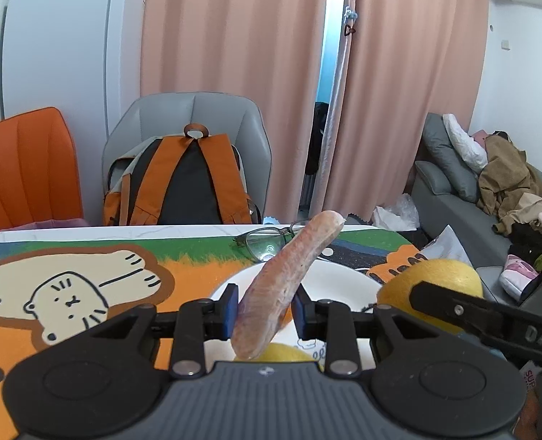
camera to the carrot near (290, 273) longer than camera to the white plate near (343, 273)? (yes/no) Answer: No
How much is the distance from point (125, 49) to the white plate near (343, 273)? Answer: 99.9 cm
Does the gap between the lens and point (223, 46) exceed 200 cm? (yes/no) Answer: No
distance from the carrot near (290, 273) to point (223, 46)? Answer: 133.5 cm
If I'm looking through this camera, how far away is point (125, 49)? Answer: 70.9 cm
